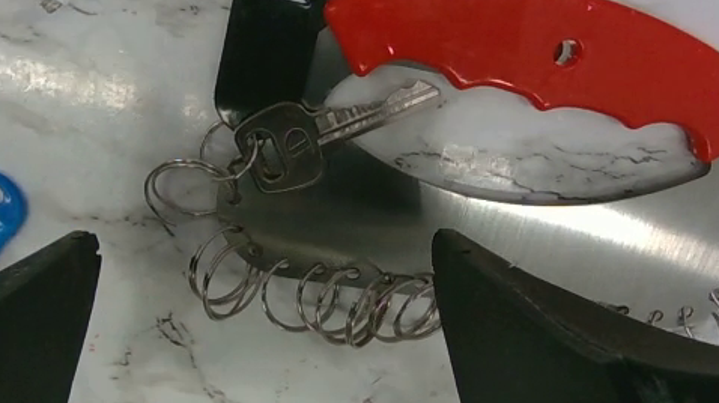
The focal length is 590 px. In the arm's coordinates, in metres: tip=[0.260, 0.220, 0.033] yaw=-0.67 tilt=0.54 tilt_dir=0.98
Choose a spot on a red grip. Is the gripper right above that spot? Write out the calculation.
Red grip: at (560, 47)
Where the gripper would land: (266, 214)
Offset right in the image ≈ 0.073 m
Offset up in the image ≈ 0.048 m
Image right, in the arm's axes = (cos(yaw), sin(yaw)) = (cos(-0.67), sin(-0.67)) = (0.784, -0.621)
Image up, in the arm's axes = (-sin(yaw), cos(yaw)) = (0.621, 0.784)
Move = offset right × image right + offset up × image up = 0.073 × (0.784, -0.621) + 0.048 × (0.621, 0.784) = (0.087, -0.008) m
Target = tip + move = (0.260, 0.220) + (0.087, -0.008) = (0.347, 0.212) m
Distance to move = √(0.087² + (-0.008)²) = 0.087 m
Lined up (within 0.02 m)? 0.087 ≥ 0.02, so no
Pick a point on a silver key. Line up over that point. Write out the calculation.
Silver key: at (286, 137)
Where the gripper would land: (266, 214)
Offset right in the image ≈ 0.005 m
Offset up in the image ≈ 0.023 m
Image right, in the arm's axes = (cos(yaw), sin(yaw)) = (cos(-0.67), sin(-0.67)) = (0.784, -0.621)
Image up, in the arm's axes = (-sin(yaw), cos(yaw)) = (0.621, 0.784)
Move = offset right × image right + offset up × image up = 0.005 × (0.784, -0.621) + 0.023 × (0.621, 0.784) = (0.018, 0.015) m
Target = tip + move = (0.260, 0.220) + (0.018, 0.015) = (0.278, 0.235) m
Distance to move = √(0.018² + 0.015²) = 0.023 m
Already lined up (within 0.02 m)? 0.023 ≥ 0.02, so no
